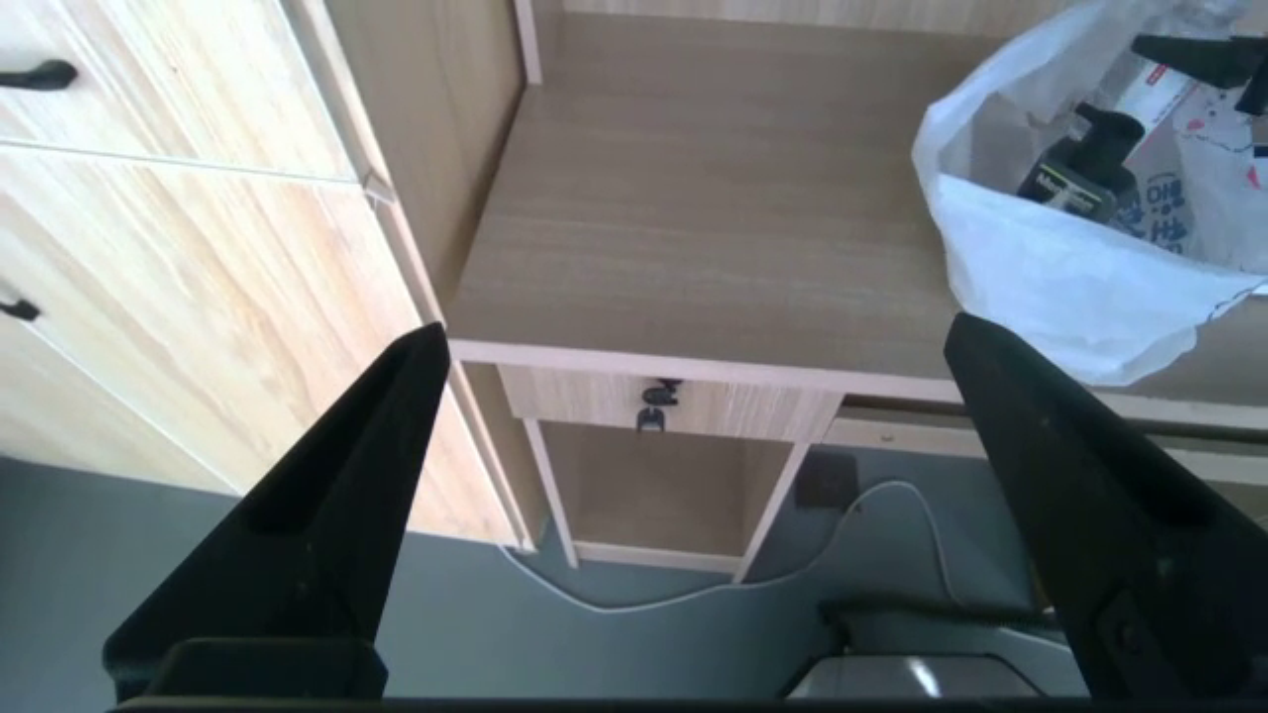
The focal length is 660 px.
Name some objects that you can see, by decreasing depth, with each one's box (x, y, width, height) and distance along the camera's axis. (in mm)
wooden cabinet: [0, 319, 234, 174]; 938 mm
wooden cabinet: [0, 153, 420, 336]; 591 mm
wooden drawer: [499, 366, 341, 76]; 580 mm
wooden drawer: [822, 400, 446, 87]; 550 mm
white plastic bag: [913, 0, 355, 386]; 436 mm
wooden drawer: [0, 0, 357, 178]; 381 mm

